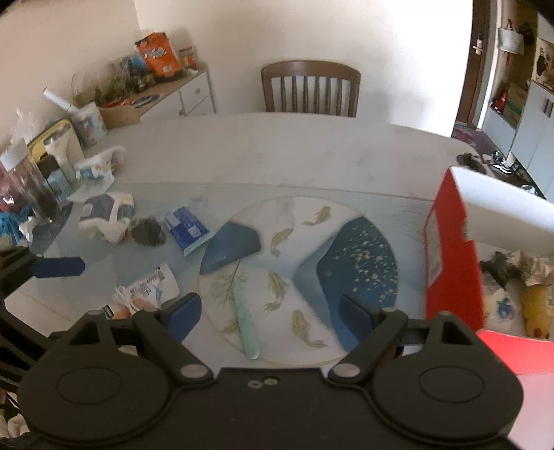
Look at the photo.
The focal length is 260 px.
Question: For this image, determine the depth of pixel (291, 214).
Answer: 0.365 meters.

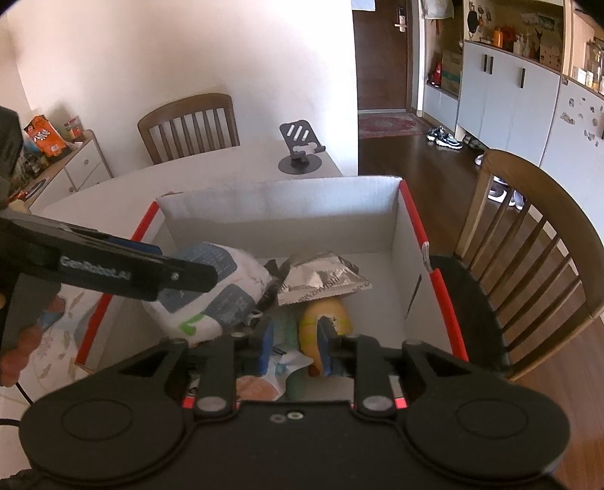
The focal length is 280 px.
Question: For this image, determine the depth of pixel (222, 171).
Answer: 0.534 meters.

